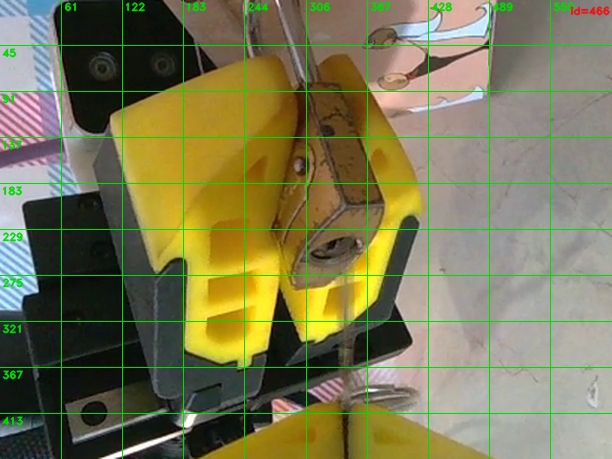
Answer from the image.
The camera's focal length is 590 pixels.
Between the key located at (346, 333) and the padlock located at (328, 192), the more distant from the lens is the key.
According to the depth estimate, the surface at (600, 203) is 16.0 cm from the camera.
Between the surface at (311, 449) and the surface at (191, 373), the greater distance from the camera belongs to the surface at (191, 373).
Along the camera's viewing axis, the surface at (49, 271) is 14.9 cm out.
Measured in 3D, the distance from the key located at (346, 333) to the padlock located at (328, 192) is 5.9 cm.
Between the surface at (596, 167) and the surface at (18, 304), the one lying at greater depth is the surface at (18, 304).
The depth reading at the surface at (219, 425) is 18.1 cm.
